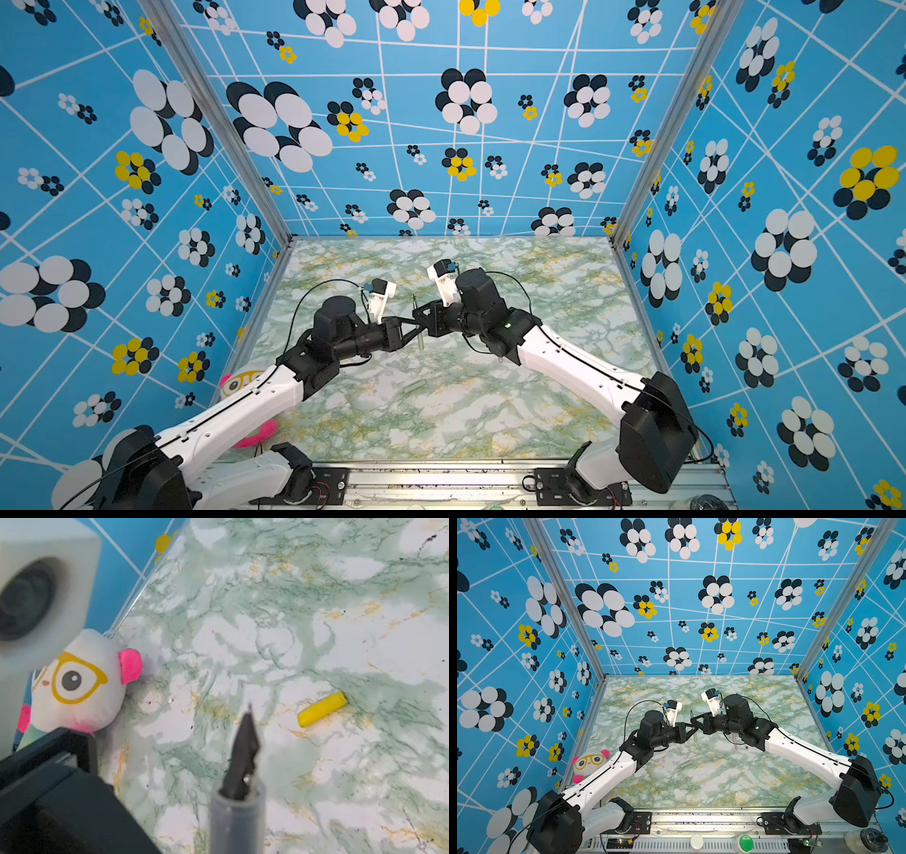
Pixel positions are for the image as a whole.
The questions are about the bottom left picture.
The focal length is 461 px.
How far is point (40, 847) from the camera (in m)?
0.122
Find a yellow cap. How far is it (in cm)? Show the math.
Location: (323, 710)
Edges: (298, 721), (346, 696)
Apparent size = √((346 − 298)² + (721 − 696)²) = 54 px
Real size ≈ 4.1 cm
Distance = focal length × real size ÷ apparent size = 461 × 4.1 ÷ 54 = 35.0 cm
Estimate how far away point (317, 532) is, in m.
0.454
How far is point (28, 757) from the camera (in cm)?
13.7
